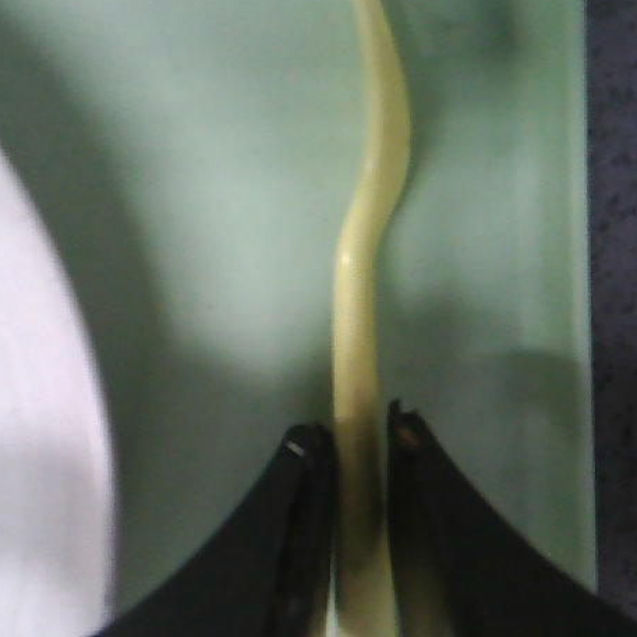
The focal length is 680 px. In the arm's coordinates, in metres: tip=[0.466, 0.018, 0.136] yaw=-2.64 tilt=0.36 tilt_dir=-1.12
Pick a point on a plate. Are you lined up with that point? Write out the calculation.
Plate: pixel (7, 469)
Going straight down, the gripper lands at: (363, 474)
Offset right in the picture: about -0.062 m
Offset up in the picture: about 0.002 m
Picture right, in the arm's axes = (cos(yaw), sin(yaw)) = (cos(-2.64), sin(-2.64)) = (-0.877, -0.481)
Picture up, in the arm's axes = (-sin(yaw), cos(yaw)) = (0.481, -0.877)
Move = offset right * picture right + offset up * picture up = -0.062 * (-0.877, -0.481) + 0.002 * (0.481, -0.877) = (0.055, 0.028) m
New position = tip + move = (0.466, 0.018) + (0.055, 0.028) = (0.521, 0.046) m
Length of the move = sqrt(0.055^2 + 0.028^2) = 0.062 m
Lined up (within 0.02 m)? 0.062 >= 0.02, so no
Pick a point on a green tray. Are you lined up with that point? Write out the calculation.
Green tray: pixel (172, 108)
Going straight down, the gripper lands at: (363, 474)
Offset right in the picture: about -0.034 m
Offset up in the picture: about 0.065 m
Picture right, in the arm's axes = (cos(yaw), sin(yaw)) = (cos(-2.64), sin(-2.64)) = (-0.877, -0.481)
Picture up, in the arm's axes = (-sin(yaw), cos(yaw)) = (0.481, -0.877)
Move = offset right * picture right + offset up * picture up = -0.034 * (-0.877, -0.481) + 0.065 * (0.481, -0.877) = (0.061, -0.041) m
New position = tip + move = (0.466, 0.018) + (0.061, -0.041) = (0.527, -0.023) m
Length of the move = sqrt(0.061^2 + (-0.041)^2) = 0.073 m
Lined up (within 0.02 m)? 0.073 >= 0.02, so no
